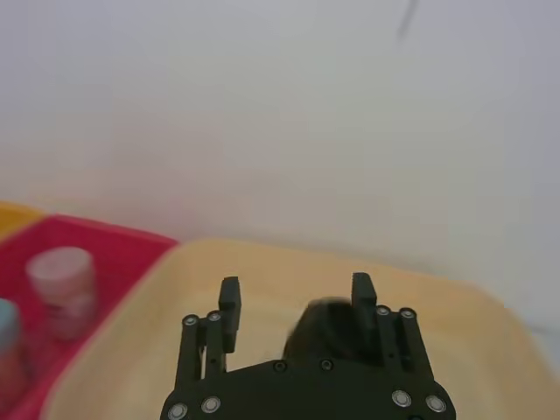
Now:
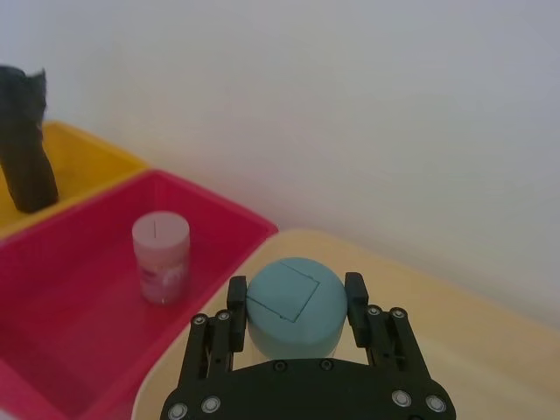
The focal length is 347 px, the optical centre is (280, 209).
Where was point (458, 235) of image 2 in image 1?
[334, 217]
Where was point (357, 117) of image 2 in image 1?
[231, 134]
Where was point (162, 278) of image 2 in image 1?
[69, 309]
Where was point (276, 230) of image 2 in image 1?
[178, 244]
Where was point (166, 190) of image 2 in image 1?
[65, 231]
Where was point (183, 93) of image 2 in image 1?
[68, 138]
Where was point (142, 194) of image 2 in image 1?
[39, 240]
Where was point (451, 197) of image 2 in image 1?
[320, 186]
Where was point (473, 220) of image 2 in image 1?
[342, 201]
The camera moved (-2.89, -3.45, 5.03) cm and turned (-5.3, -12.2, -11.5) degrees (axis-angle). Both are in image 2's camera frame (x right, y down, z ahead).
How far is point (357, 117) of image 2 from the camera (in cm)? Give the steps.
Same point in image 1: (231, 134)
Lens distortion: small
Corrected for the turn = (231, 134) rotated by (5.3, 12.2, 11.5) degrees = (324, 99)
Parallax in x = 324 - 357 = -33 px
Pixels from centre = 324 - 280 = 44 px
Depth = (focal length * move right - pixels from centre * move ahead) / parallax = (347 * (-2.89) - 44 * 5.03) / (-33) = (-1002.83 - 221.32) / (-33) = -1224.15 / (-33) = 37.1 cm
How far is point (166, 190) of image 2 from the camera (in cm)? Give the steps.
Same point in image 1: (65, 231)
Lens distortion: small
Corrected for the turn = (65, 231) rotated by (5.3, 12.2, 11.5) degrees = (159, 166)
Parallax in y = 166 - 190 = -24 px
Pixels from centre = 166 - 209 = -43 px
Depth = (focal length * move down - pixels from centre * move ahead) / parallax = (347 * (-3.45) - (-43) * 5.03) / (-24) = (-1197.15 - (-216.29)) / (-24) = -980.86 / (-24) = 40.9 cm
